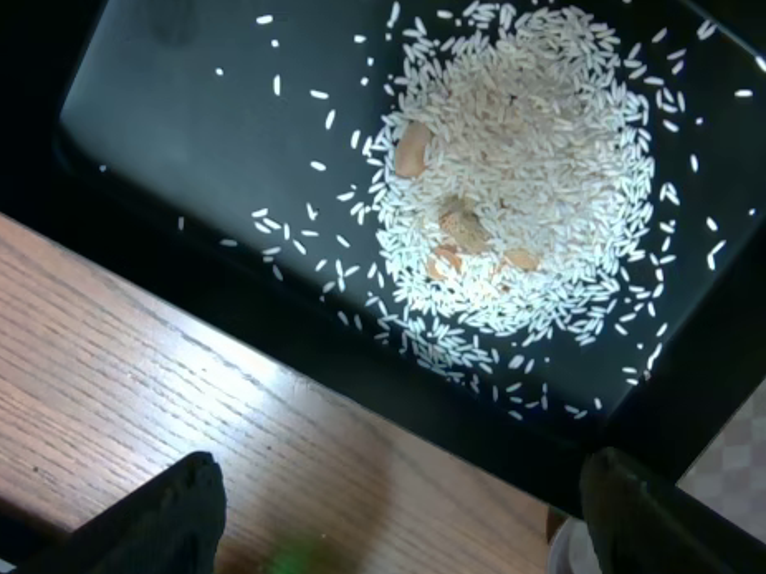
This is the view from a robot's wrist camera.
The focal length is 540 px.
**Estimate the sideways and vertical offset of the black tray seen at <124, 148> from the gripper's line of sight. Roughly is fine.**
10 cm left; 3 cm up

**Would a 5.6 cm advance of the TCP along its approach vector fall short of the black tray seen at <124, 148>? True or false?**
True

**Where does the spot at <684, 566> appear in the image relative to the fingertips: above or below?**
Below

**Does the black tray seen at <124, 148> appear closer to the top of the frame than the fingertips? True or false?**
True

